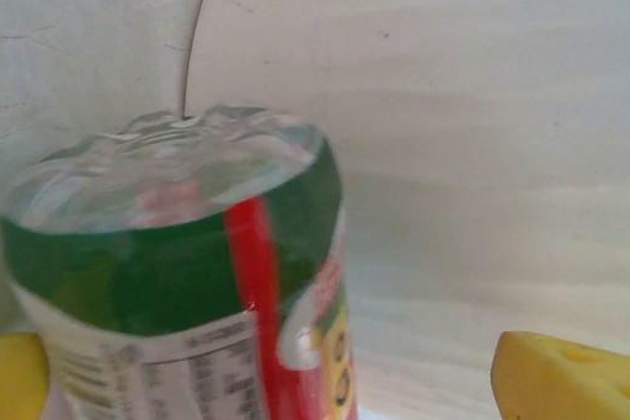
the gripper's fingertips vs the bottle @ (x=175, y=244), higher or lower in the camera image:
lower
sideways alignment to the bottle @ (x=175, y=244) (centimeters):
left: 1.3
